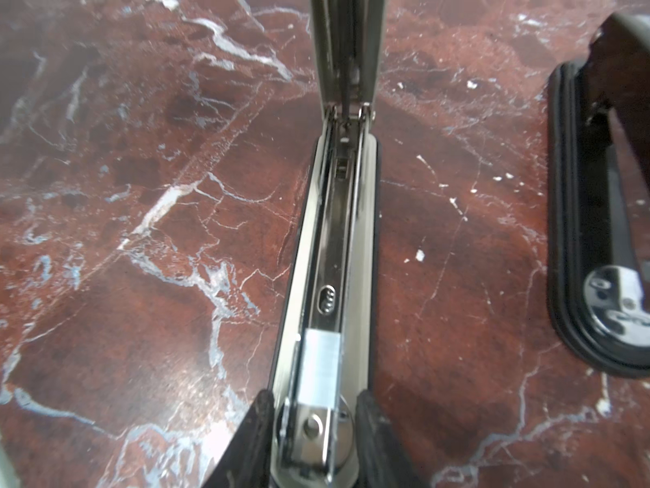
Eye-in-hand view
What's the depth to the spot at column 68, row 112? Around 19.0 centimetres
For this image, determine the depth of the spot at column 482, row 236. Around 13.6 centimetres
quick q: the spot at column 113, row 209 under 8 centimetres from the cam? Nope
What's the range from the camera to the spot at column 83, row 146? Around 17.5 centimetres
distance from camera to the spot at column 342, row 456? Around 8.4 centimetres
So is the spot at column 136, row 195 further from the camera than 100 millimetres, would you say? Yep
